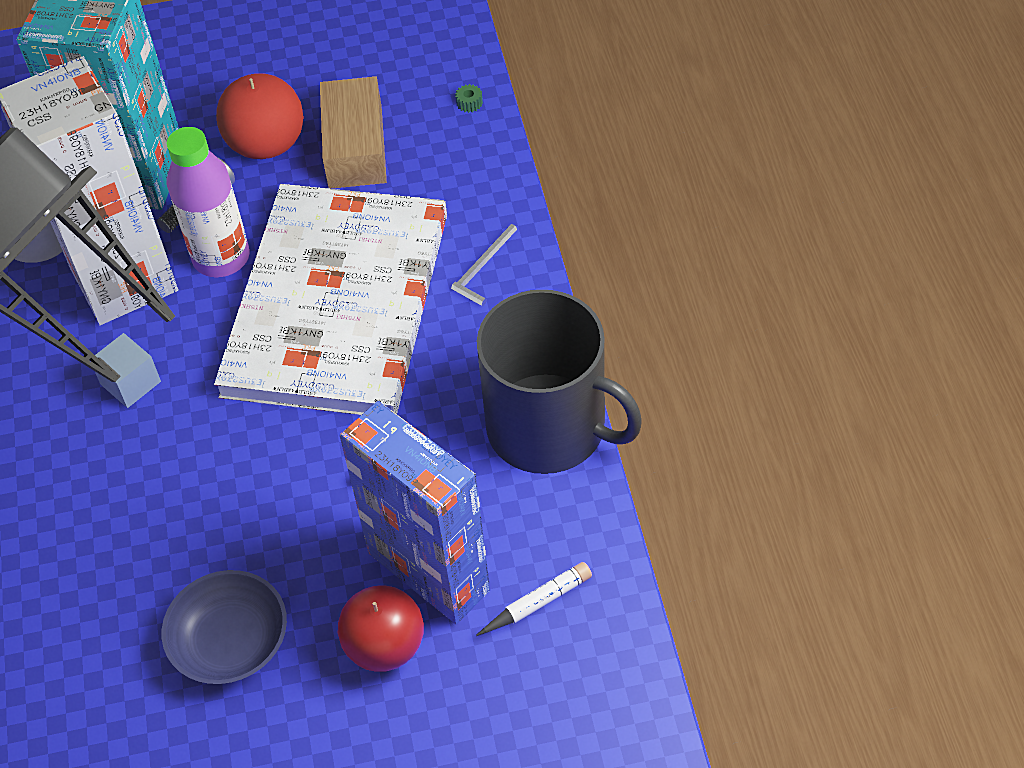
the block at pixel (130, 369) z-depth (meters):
1.28
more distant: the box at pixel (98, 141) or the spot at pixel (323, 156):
spot at pixel (323, 156)
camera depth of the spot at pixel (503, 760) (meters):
1.12
